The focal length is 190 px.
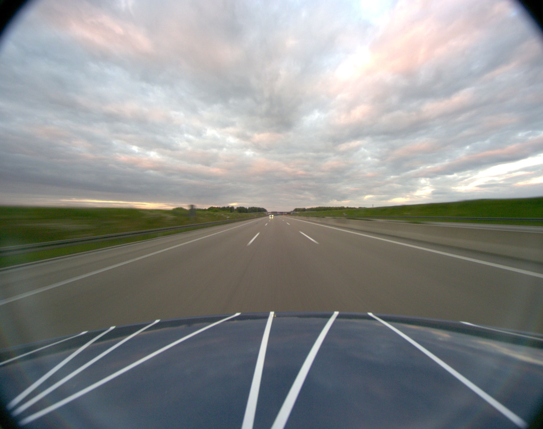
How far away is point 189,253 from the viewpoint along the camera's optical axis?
8.54 metres

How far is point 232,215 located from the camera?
56767 mm

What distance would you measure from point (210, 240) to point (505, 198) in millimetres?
39431

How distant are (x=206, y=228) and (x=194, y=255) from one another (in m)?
17.0

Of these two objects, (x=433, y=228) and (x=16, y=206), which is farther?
(x=16, y=206)

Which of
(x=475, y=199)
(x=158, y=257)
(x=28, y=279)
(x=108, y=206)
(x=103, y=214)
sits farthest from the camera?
(x=475, y=199)

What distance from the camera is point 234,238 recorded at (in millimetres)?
13592

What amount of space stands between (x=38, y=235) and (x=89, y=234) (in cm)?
232

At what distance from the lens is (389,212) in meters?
50.4

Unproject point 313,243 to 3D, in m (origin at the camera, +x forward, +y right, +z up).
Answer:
(10.60, 2.28, -1.47)

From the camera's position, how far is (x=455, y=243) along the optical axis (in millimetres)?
7427

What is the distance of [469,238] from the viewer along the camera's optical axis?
690cm

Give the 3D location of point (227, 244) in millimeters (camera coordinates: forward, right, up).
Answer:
(11055, -2607, -1602)

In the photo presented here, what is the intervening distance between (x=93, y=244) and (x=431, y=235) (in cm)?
1568

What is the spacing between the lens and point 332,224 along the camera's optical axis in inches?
915

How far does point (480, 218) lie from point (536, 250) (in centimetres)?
2562

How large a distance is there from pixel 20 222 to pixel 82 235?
257cm

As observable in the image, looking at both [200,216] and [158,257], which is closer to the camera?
[158,257]

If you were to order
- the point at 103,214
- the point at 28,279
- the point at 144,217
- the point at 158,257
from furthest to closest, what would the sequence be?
the point at 144,217, the point at 103,214, the point at 158,257, the point at 28,279

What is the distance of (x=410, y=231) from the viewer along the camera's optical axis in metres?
10.00

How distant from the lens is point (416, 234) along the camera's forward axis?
372 inches

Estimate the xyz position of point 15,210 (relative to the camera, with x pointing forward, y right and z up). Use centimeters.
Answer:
(1109, -1496, 37)
